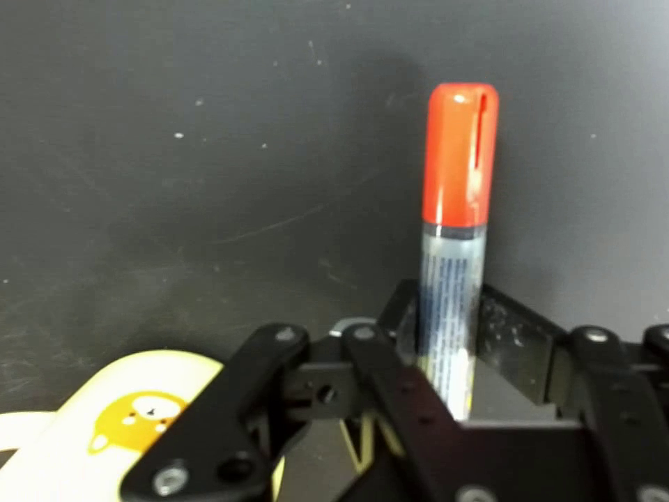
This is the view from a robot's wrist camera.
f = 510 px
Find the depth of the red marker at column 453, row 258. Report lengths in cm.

About 14.3 centimeters

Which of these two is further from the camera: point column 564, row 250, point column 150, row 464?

Point column 564, row 250

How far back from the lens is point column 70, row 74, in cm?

About 16.7 centimeters

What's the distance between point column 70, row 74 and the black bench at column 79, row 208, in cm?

About 4.6 centimeters

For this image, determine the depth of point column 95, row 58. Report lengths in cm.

About 16.4 centimeters

